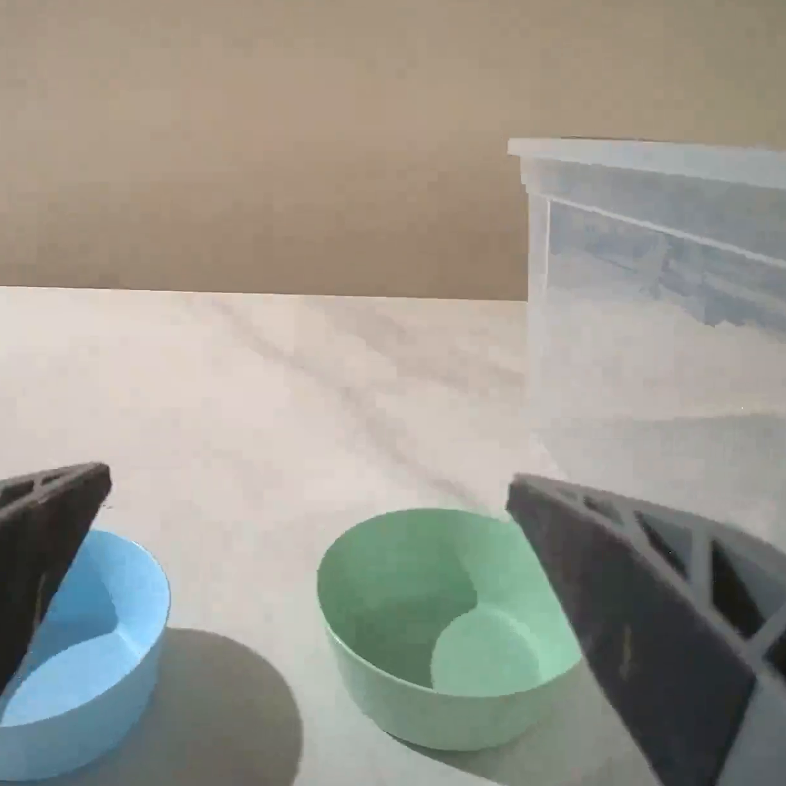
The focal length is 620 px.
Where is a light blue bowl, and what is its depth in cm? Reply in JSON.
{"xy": [100, 607], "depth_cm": 28.8}
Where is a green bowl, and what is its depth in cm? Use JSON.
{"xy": [453, 643], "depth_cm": 28.0}
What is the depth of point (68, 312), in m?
0.82
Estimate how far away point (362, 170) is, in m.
1.14
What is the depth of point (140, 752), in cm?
22.4
